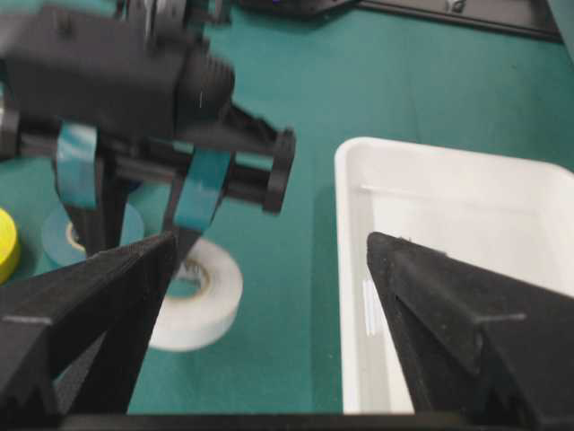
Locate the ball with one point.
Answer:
I can't find the ball in this picture.
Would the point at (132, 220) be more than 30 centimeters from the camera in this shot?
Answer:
yes
